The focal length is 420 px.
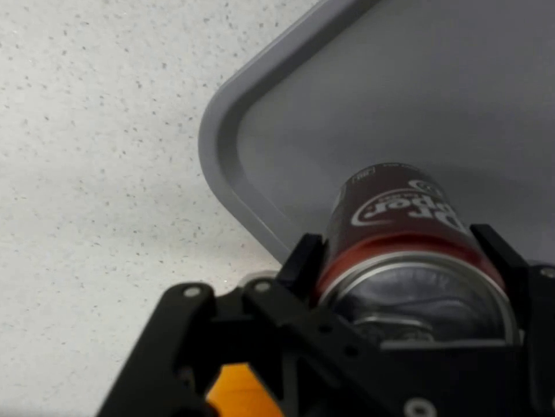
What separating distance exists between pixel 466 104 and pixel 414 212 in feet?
0.488

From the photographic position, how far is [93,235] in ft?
1.053

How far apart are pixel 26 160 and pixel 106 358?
18.4 centimetres

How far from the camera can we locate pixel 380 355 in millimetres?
84

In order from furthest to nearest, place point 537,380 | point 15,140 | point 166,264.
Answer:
point 166,264, point 15,140, point 537,380

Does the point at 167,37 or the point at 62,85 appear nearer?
the point at 167,37

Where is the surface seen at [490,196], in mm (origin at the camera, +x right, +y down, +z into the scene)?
(139, -8, 267)

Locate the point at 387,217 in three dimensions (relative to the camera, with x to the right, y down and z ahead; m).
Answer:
(0.033, 0.003, 0.126)

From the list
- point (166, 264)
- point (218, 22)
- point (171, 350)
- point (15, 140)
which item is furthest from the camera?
point (166, 264)

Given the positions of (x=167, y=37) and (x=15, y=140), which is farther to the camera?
(x=15, y=140)

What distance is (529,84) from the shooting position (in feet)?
0.760

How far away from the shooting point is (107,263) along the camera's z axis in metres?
0.332

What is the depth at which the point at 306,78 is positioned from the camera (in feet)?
0.808

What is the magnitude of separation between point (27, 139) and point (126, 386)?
0.829ft

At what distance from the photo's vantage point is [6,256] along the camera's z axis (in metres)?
0.339

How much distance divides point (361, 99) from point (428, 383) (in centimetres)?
19.9

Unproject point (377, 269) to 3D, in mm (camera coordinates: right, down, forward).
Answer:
(26, 16, 107)

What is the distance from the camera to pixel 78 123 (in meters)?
0.279

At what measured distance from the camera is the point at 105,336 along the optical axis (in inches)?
14.59

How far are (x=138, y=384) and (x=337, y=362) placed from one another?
4.0cm

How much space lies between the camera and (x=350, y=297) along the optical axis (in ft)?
0.358

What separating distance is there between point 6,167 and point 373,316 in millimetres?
287
